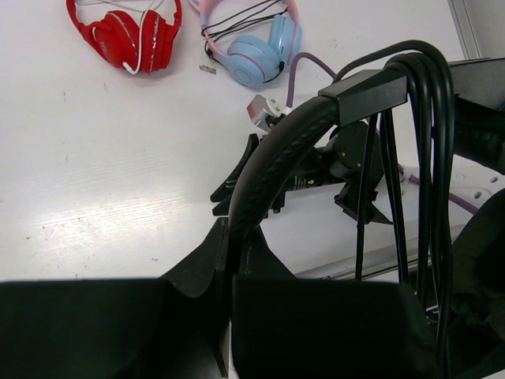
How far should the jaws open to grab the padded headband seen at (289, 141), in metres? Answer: 0.015 meters
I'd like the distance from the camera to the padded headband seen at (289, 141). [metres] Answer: 0.103 meters
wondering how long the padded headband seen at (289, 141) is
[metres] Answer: 0.056 meters
